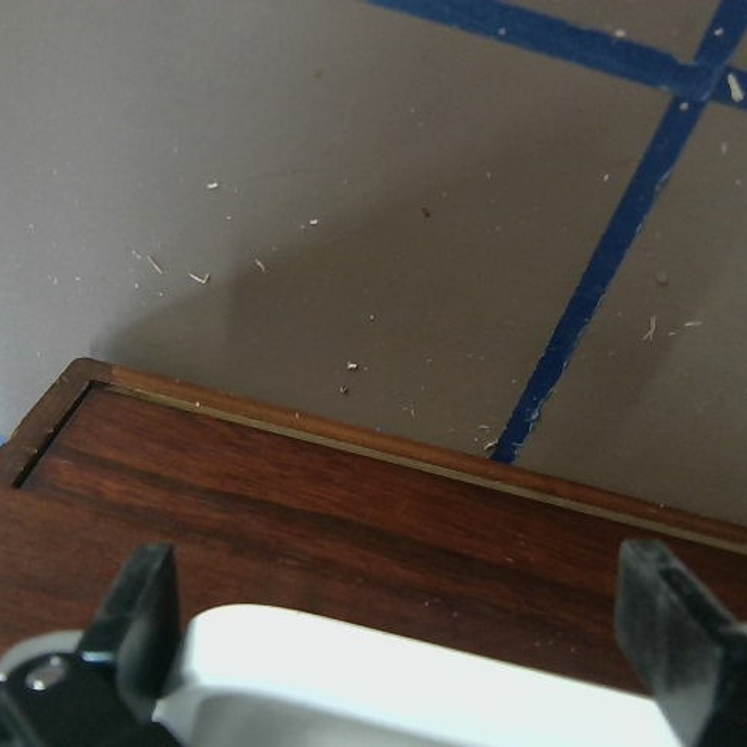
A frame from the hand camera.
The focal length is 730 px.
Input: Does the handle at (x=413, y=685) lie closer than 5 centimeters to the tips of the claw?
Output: yes
